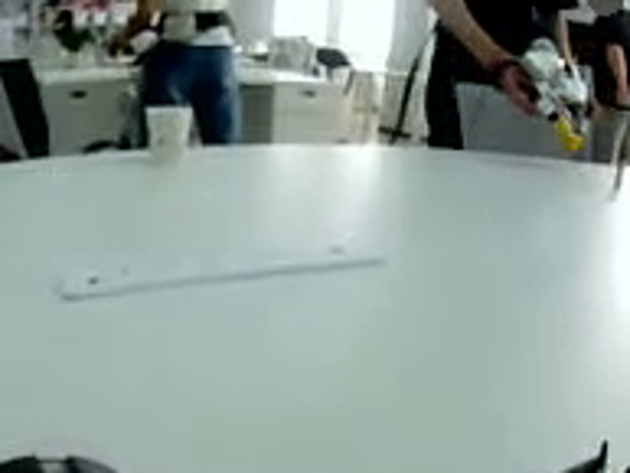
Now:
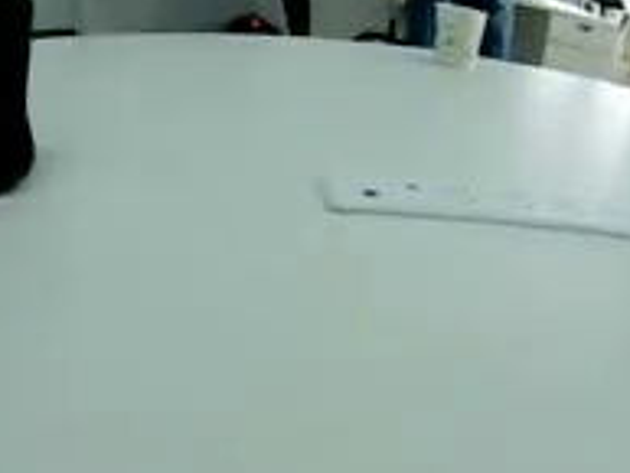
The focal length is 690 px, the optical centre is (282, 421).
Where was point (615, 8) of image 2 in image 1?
[341, 66]
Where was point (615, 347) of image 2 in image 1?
[293, 349]
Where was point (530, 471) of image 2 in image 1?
[224, 438]
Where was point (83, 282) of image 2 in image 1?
out of view
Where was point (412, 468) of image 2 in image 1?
[138, 451]
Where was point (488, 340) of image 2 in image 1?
[190, 365]
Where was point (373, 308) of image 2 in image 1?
[103, 360]
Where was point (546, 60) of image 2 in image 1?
[274, 131]
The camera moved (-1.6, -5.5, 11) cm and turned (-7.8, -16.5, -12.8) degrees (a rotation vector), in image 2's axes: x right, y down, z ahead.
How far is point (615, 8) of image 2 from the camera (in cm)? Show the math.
Match in image 1: (341, 66)
Lens distortion: too large to triangulate
Estimated depth ≈ 390.0 cm
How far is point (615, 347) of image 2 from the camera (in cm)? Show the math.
Match in image 1: (293, 349)
Lens distortion: too large to triangulate
Estimated depth ≈ 32.4 cm
